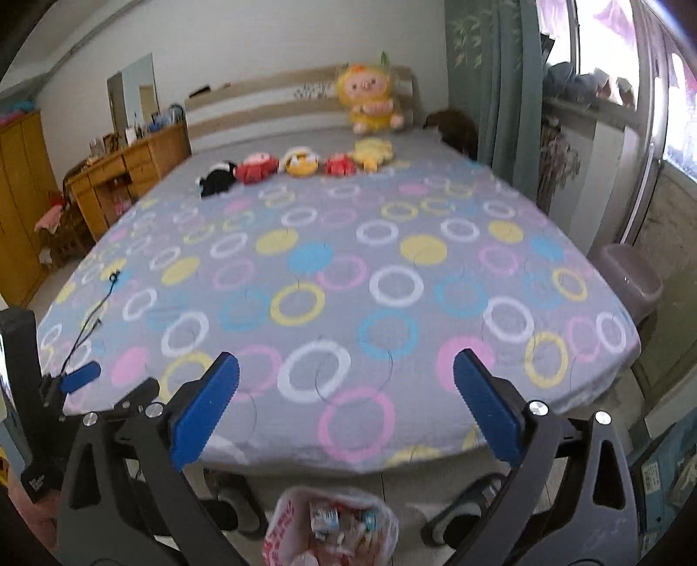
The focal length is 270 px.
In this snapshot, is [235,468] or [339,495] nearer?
[235,468]

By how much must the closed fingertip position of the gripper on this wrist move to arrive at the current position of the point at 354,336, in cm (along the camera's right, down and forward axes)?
(0.8, 5.4, 29.0)

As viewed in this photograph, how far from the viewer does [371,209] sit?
29.39 inches

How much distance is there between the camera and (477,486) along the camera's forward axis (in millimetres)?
503

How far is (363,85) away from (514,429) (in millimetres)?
1797

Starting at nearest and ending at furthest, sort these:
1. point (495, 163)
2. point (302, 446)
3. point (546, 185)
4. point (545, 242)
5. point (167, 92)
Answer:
point (302, 446)
point (545, 242)
point (546, 185)
point (495, 163)
point (167, 92)

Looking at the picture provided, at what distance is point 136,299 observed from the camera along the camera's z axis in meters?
0.510

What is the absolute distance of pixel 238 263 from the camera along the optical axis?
23.14 inches

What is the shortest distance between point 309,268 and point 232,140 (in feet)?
5.760

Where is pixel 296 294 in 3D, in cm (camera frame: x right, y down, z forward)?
(-10.0, 2.7, 50.2)

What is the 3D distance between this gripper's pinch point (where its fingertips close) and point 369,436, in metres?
0.235

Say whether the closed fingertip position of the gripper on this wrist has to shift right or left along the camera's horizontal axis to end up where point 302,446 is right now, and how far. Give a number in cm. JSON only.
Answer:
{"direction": "left", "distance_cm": 6.1}

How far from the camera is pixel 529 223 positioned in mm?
647

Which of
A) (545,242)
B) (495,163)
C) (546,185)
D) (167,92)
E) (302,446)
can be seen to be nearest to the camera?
(302,446)

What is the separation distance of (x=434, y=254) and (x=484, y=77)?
1253 millimetres

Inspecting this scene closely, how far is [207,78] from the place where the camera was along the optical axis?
142.9cm

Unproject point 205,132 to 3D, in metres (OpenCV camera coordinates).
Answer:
(-1.116, -1.147, 1.637)

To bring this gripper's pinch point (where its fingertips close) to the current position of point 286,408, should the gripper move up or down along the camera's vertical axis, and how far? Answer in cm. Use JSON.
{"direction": "down", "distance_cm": 13.7}

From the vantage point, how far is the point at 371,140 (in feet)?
3.497

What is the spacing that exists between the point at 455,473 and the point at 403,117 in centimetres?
180.5

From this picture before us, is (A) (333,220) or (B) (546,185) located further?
(B) (546,185)

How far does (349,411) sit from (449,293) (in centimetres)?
28.4

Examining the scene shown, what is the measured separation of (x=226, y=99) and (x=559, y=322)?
7.319ft

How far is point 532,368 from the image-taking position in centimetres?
33.6

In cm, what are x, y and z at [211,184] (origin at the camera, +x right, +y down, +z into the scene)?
(-57.7, -39.9, 97.1)

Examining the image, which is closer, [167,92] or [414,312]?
[414,312]

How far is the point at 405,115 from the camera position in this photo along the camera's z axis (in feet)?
5.503
